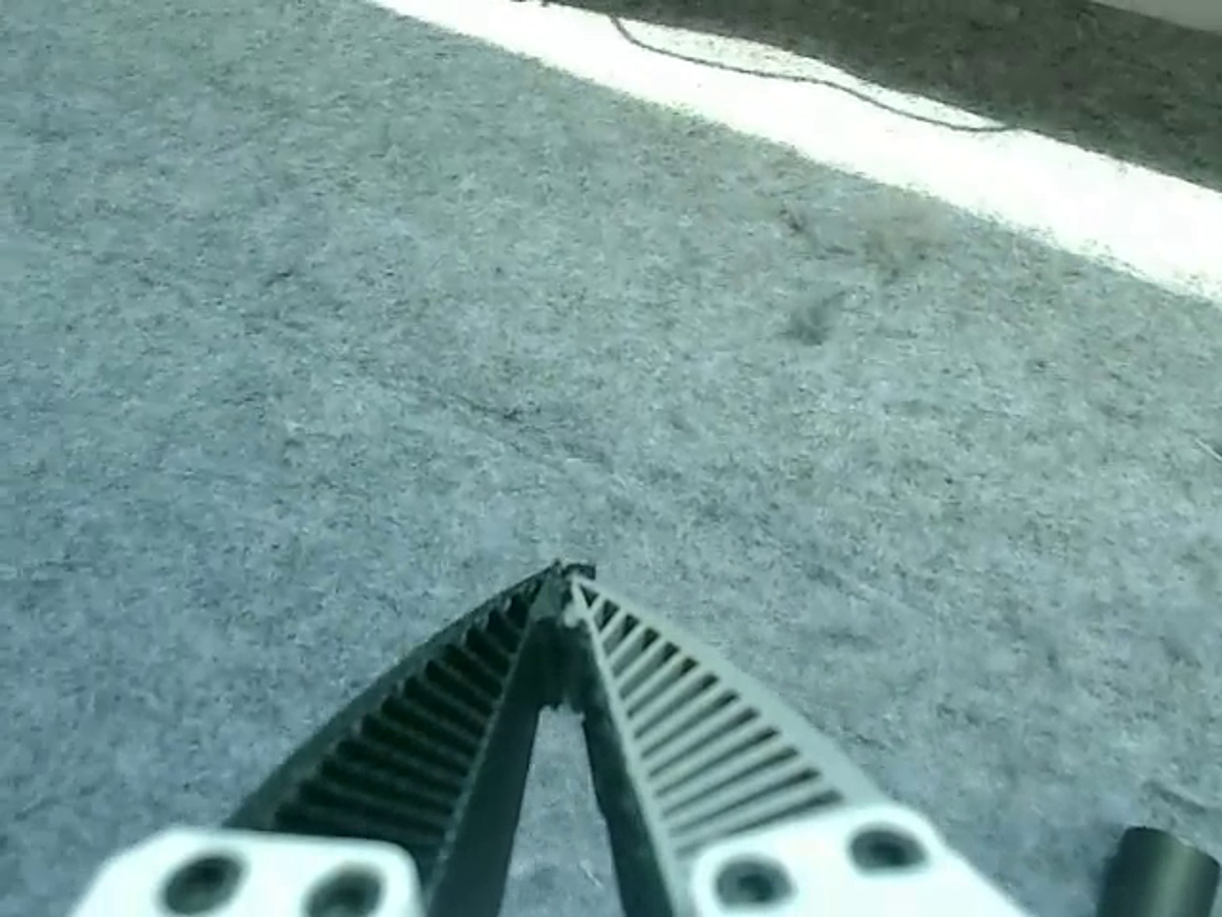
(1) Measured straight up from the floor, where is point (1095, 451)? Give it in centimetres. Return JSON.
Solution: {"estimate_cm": 0.0}
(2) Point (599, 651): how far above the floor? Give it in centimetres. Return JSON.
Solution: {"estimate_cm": 9.6}
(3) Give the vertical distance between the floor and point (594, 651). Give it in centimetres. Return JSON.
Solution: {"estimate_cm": 9.5}
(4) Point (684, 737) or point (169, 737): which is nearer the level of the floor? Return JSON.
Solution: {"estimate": "point (169, 737)"}
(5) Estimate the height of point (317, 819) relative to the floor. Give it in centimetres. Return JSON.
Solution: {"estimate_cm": 11.7}
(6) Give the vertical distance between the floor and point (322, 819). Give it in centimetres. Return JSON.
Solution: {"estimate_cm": 11.6}
